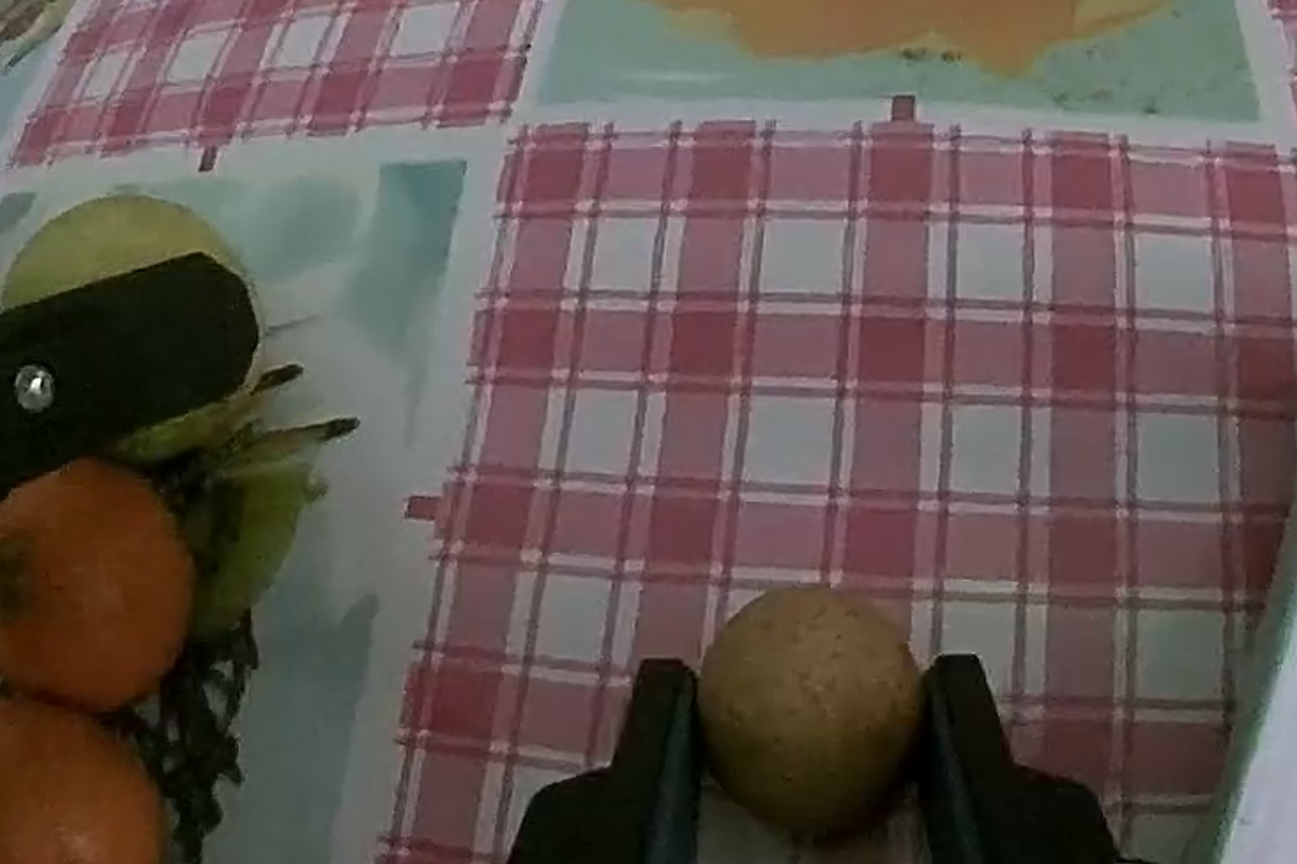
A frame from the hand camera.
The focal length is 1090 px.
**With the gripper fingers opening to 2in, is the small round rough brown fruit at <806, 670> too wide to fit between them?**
No

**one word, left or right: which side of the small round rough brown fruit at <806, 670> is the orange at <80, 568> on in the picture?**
Left

